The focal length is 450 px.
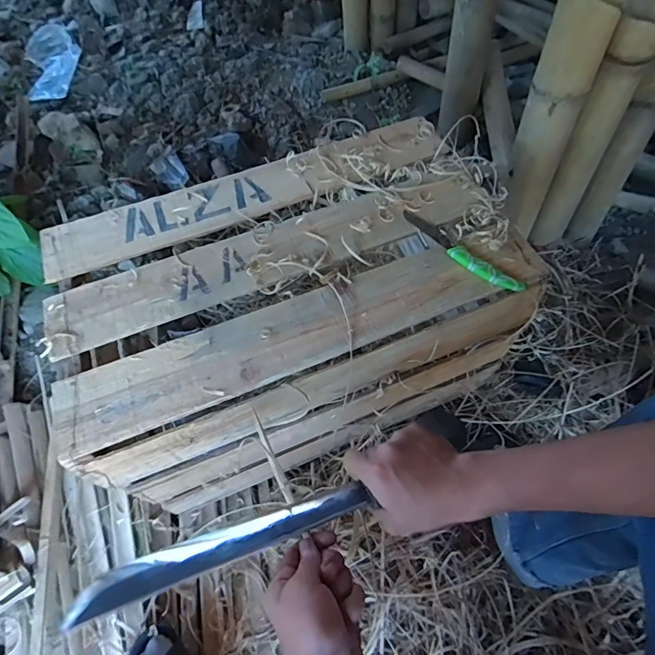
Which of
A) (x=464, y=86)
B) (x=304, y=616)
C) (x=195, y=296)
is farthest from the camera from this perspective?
(x=464, y=86)

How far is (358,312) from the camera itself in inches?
20.55

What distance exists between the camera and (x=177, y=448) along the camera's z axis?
1.712 feet

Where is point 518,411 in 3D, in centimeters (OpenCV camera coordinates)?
(32.2, 14.1, 75.2)

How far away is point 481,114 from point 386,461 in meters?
1.072

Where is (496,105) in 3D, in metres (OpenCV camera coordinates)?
(0.425, -0.559, 1.119)

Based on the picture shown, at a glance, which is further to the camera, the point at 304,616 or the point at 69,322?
the point at 69,322

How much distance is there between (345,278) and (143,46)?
1.452 m

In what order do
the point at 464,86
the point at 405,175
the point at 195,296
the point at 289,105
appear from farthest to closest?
the point at 289,105 > the point at 464,86 > the point at 405,175 > the point at 195,296

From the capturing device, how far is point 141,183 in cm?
117.7

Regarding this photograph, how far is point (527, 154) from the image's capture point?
0.737m

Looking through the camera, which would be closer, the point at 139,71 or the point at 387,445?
the point at 387,445

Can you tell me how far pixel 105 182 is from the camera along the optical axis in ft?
3.980

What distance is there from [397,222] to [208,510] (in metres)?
0.573

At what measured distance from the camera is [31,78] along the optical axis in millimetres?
1387

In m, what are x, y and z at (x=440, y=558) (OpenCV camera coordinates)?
(0.170, 0.347, 0.670)

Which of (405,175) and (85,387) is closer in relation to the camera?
(85,387)

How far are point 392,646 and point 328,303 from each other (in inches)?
19.70

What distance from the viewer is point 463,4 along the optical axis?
0.970 metres

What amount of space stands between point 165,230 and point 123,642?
2.031 feet

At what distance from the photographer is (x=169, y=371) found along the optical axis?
1.635ft

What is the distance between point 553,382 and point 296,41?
137.1cm

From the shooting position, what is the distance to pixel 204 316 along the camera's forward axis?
994mm
